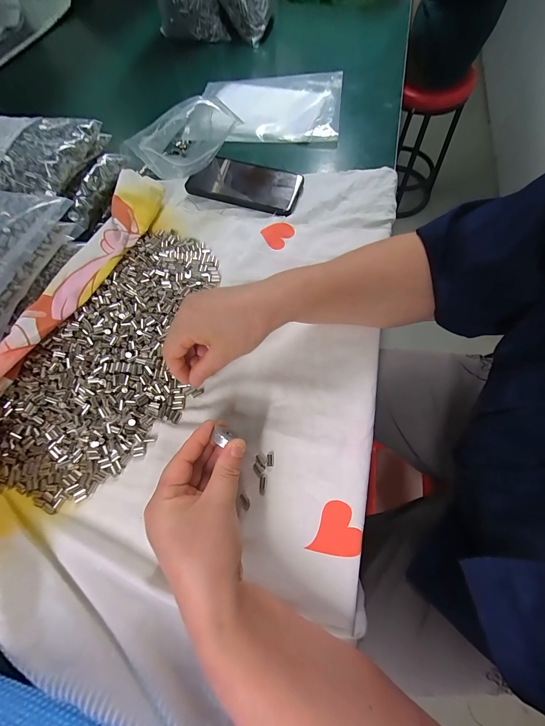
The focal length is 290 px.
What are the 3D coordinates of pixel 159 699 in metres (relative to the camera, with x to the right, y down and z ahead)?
(-0.078, 0.233, 0.199)

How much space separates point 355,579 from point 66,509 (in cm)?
26.5

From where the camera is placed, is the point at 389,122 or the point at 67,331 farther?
the point at 389,122

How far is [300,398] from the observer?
0.296m

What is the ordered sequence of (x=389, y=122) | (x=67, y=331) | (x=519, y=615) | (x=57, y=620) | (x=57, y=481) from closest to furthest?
(x=519, y=615) < (x=57, y=620) < (x=57, y=481) < (x=67, y=331) < (x=389, y=122)

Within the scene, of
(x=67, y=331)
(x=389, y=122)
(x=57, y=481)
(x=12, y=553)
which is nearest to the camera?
(x=12, y=553)

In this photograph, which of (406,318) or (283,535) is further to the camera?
(406,318)

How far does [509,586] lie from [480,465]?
0.322ft

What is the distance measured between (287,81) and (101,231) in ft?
1.542

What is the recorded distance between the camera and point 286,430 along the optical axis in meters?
0.285

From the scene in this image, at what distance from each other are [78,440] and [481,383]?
52.1cm

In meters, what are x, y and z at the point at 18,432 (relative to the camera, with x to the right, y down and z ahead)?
(-0.255, 0.070, 0.289)

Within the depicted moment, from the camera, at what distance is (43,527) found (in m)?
0.257

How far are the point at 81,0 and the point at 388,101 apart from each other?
891 millimetres

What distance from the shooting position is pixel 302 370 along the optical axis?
306 millimetres

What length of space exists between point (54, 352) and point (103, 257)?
12.9cm

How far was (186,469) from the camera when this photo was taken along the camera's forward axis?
8.72 inches

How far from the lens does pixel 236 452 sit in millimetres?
225

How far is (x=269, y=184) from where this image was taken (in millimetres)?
419

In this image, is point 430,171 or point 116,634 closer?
point 116,634

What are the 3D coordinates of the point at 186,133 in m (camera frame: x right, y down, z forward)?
(-0.146, -0.389, 0.489)

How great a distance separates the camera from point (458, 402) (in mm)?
430

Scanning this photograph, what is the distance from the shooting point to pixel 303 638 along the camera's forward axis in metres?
0.195
